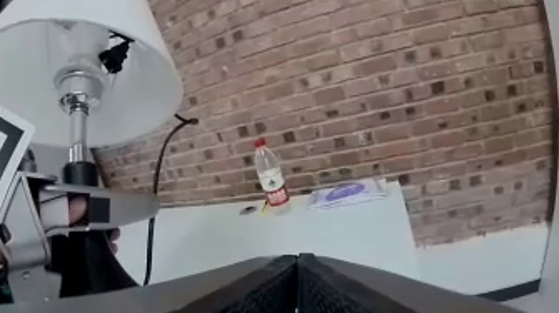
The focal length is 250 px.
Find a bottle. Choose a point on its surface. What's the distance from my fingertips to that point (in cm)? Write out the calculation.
Where the fingertips would meet: pixel (283, 249), depth ≈ 10.7 cm
Bottle: pixel (269, 170), depth ≈ 67.0 cm
Ahead = object depth - fingertip depth = 67.0 - 10.7 = 56.3 cm
Right of the fingertips ≈ -7.2 cm
Down from the fingertips ≈ 5.4 cm
Distance = √(ahead² + right² + down²) = √(56.3² + (-7.2)² + 5.4²) = 57.0 cm
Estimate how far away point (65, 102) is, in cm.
19.3
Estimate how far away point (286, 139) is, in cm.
92.1
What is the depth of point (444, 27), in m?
0.70
